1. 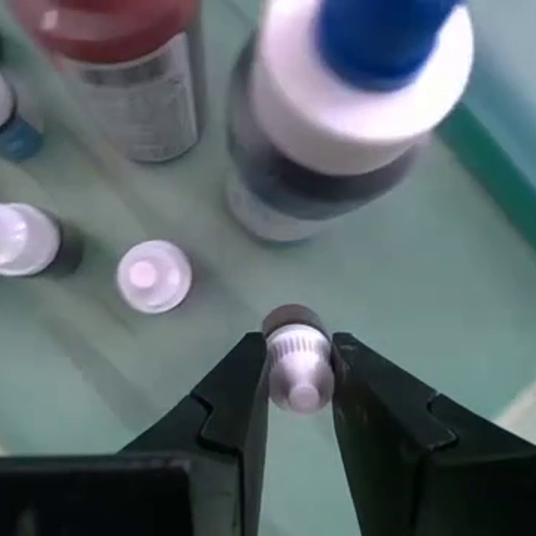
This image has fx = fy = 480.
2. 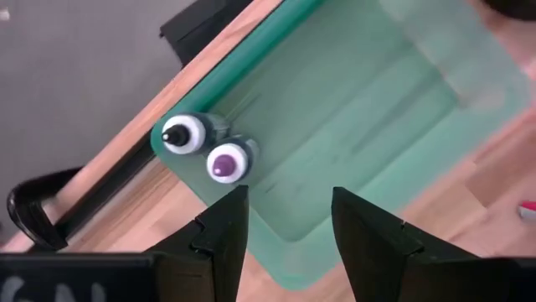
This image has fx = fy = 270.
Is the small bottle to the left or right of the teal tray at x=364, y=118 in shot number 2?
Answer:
left
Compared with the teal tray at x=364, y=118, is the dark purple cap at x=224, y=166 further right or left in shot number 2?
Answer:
left
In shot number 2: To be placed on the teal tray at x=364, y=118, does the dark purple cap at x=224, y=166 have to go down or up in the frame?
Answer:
up
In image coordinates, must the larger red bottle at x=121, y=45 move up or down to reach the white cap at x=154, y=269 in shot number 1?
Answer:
down
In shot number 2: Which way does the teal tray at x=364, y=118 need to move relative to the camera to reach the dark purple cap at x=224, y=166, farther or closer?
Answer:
closer
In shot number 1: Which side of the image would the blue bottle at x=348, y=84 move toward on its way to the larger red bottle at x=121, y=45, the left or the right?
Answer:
left
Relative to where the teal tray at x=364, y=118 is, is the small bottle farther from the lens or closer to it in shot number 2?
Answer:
closer
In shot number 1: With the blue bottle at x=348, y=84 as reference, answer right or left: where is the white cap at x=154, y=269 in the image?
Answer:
left
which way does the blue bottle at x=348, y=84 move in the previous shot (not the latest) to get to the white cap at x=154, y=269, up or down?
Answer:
down
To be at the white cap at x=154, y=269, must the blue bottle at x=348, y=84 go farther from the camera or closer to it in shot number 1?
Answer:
farther
